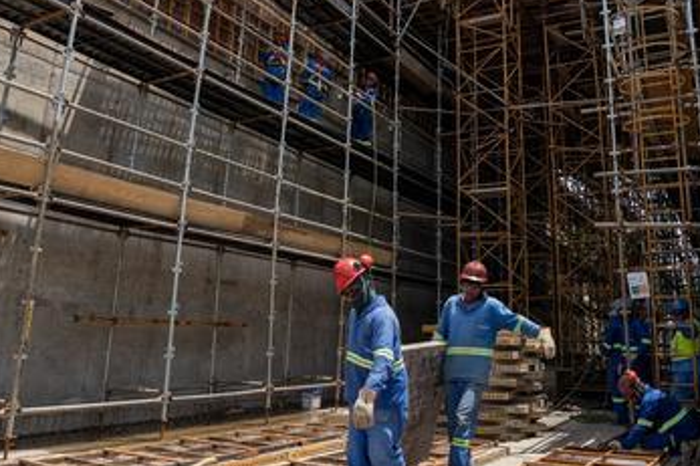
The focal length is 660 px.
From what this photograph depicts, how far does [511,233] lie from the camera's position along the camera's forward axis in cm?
1442

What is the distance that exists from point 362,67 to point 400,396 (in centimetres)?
1235

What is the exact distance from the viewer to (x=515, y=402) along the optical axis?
9174 mm

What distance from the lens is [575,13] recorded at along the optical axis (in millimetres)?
15301

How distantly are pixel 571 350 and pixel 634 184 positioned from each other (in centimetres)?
612

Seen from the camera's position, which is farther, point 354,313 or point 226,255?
point 226,255

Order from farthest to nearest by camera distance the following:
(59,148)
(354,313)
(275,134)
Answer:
(275,134) → (59,148) → (354,313)

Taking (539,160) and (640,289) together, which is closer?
(640,289)

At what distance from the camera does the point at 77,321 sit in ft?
29.7

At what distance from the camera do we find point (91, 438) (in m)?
8.80

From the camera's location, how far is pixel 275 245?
10.4 metres

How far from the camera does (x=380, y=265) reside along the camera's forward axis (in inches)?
536

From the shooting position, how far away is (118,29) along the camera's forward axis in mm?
8652

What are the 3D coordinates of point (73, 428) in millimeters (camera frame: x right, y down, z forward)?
(-3579, 2516, 9062)

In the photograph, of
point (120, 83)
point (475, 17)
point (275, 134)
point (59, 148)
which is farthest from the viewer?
point (475, 17)

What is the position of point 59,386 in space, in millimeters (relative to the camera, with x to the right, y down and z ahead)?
(-3699, 1931, 8868)

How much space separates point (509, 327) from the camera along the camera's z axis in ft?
19.8

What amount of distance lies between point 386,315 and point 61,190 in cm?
469

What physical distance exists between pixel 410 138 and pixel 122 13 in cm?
900

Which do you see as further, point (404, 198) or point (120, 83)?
point (404, 198)

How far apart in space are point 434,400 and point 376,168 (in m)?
8.00

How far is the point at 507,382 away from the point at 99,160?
20.6 ft

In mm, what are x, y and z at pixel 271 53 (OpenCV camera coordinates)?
(-1426, -3295, 11892)
